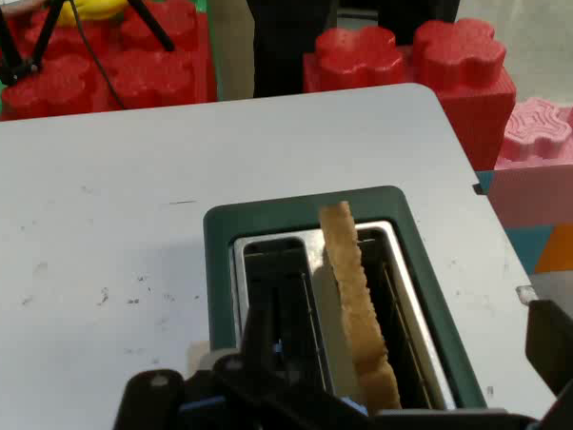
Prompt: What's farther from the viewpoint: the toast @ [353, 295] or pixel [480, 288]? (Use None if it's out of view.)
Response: pixel [480, 288]

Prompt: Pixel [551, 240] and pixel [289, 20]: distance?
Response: about 65.2cm

